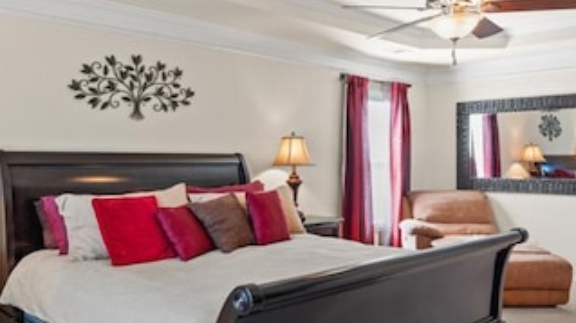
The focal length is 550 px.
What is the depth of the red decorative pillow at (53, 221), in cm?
347.9
